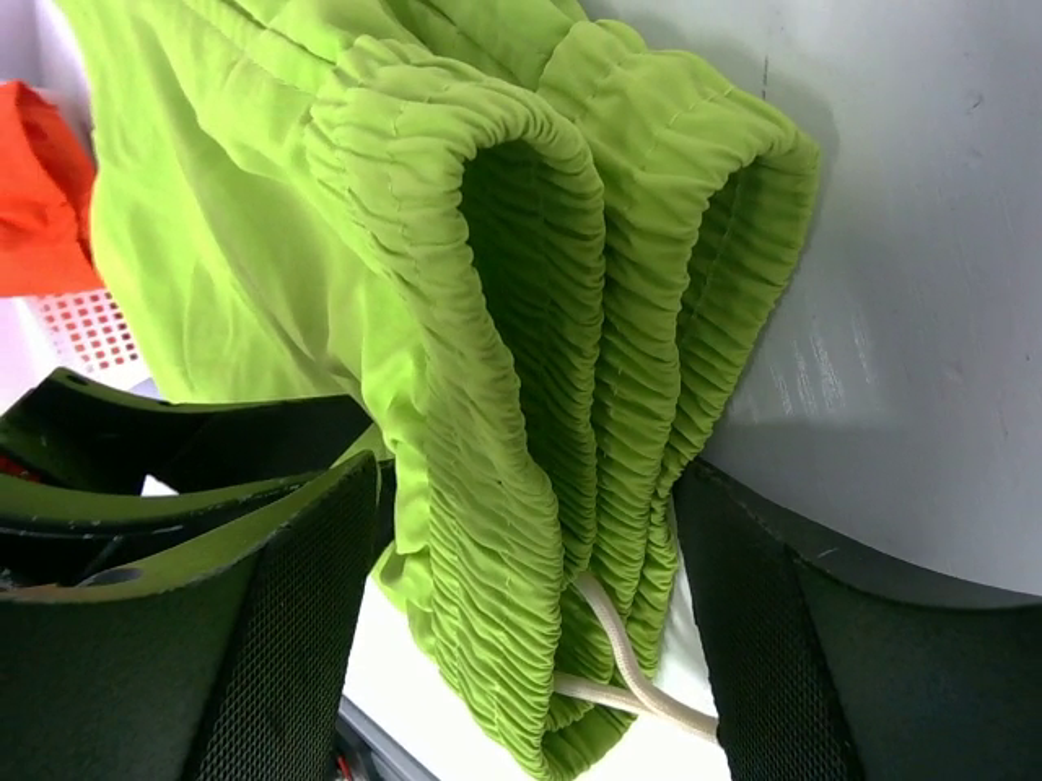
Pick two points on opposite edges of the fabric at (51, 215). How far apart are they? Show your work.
Physical size ≈ 15.8 cm
Endpoints: (51, 104), (51, 293)
Size in pixels = 293 - 104 = 189 px
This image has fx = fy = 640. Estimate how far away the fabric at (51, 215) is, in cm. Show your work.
Distance = focal length · physical size / size in pixels = 640 · 15.8 / 189 = 53.5 cm
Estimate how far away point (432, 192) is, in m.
0.099
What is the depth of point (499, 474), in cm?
13.2
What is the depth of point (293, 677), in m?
0.104
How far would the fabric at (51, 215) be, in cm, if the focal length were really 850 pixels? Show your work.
Distance = focal length · physical size / size in pixels = 850 · 15.8 / 189 = 71.1 cm
